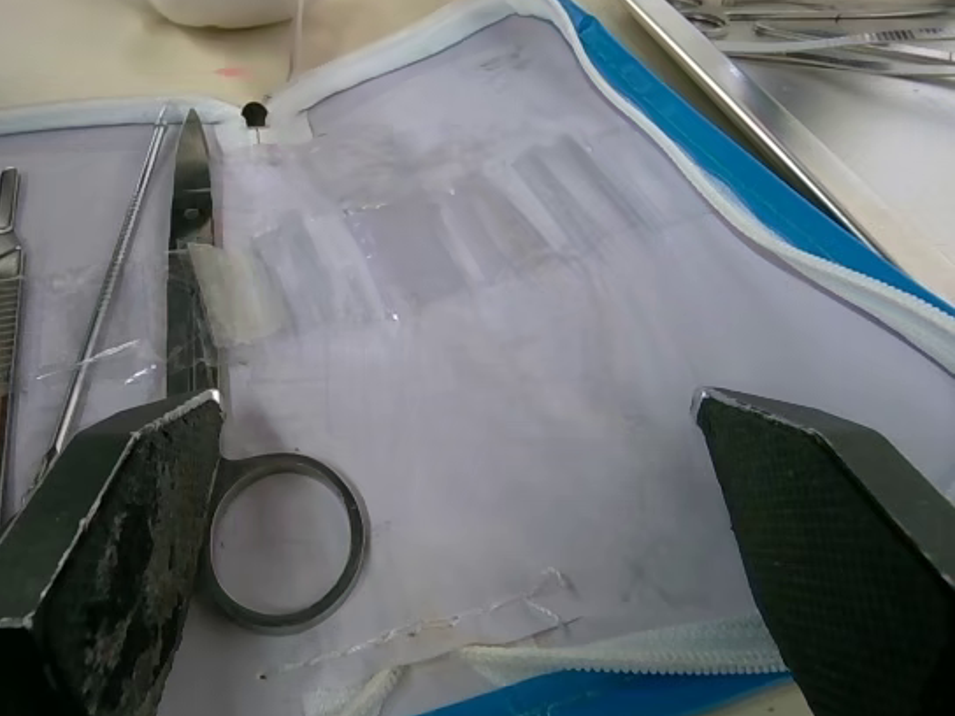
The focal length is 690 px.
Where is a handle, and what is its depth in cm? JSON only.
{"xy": [239, 474], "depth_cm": 10.2}
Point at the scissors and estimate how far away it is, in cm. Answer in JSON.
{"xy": [195, 360], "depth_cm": 11.3}
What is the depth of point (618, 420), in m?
0.101
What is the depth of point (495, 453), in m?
0.103
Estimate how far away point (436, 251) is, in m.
0.124
